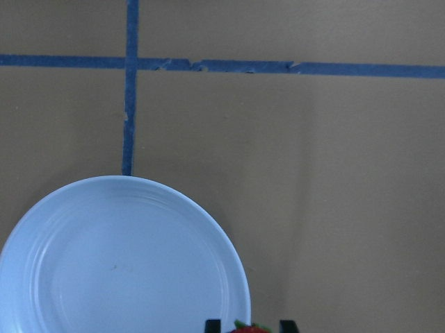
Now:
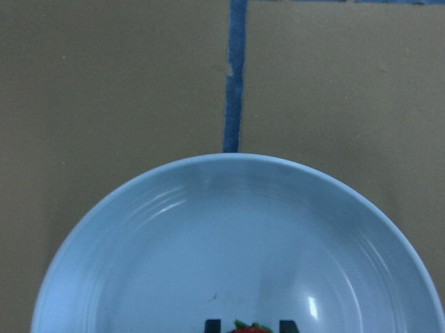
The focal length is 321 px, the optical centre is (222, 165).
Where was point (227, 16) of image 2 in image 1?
[123, 80]
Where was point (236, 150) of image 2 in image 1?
[130, 170]
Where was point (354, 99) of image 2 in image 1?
[207, 137]
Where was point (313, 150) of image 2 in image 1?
[181, 170]
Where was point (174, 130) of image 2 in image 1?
[90, 156]
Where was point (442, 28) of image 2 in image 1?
[265, 89]
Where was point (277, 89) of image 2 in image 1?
[157, 129]
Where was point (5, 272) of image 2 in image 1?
out of view
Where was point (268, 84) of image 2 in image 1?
[151, 126]
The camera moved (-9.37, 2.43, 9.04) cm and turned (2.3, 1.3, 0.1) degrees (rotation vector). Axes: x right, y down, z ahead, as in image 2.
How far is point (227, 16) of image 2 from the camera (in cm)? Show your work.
Same point in image 1: (123, 80)
Lens distortion: small
Without the rotation = (123, 80) rotated by (-2.3, -1.3, -0.1) degrees = (116, 93)
Parallax in x = 116 − 227 = -111 px
Pixels from centre = 116 − 222 = -106 px
Depth = (focal length × move right − pixels from centre × move ahead) ÷ parallax = (321 × (-9.37) − (-106) × 9.04) ÷ (-111) = (-3007.77 − (-958.24)) ÷ (-111) = -2049.53 ÷ (-111) = 18.5 cm
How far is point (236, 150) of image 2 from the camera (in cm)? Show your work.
Same point in image 1: (130, 170)
Lens distortion: small
Without the rotation = (130, 170) rotated by (-2.3, -1.3, -0.1) degrees = (122, 183)
Parallax in x = 122 − 236 = -114 px
Pixels from centre = 122 − 222 = -100 px
Depth = (focal length × move right − pixels from centre × move ahead) ÷ parallax = (321 × (-9.37) − (-100) × 9.04) ÷ (-114) = (-3007.77 − (-904)) ÷ (-114) = -2103.77 ÷ (-114) = 18.5 cm
